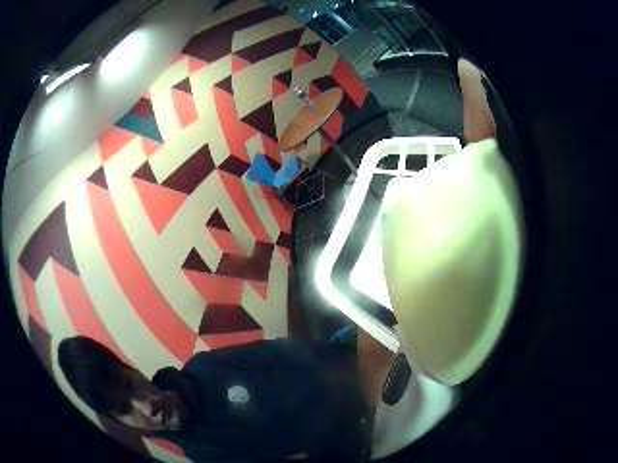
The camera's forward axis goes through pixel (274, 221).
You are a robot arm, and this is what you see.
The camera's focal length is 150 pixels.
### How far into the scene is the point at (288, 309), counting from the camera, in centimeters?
150.4 cm

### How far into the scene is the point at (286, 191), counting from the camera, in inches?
103.7 in

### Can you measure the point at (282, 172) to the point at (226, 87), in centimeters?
148.1 cm

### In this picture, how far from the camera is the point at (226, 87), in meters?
1.555 m

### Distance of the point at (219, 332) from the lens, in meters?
0.899 m

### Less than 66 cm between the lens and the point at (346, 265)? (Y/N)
Y

